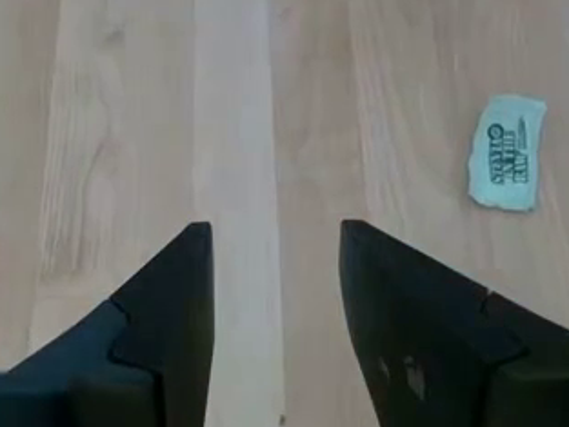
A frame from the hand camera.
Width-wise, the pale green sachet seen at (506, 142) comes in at 3.0 cm.
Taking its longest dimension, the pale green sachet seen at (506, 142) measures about 5.9 cm.
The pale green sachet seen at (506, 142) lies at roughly 29.7 cm from the camera.
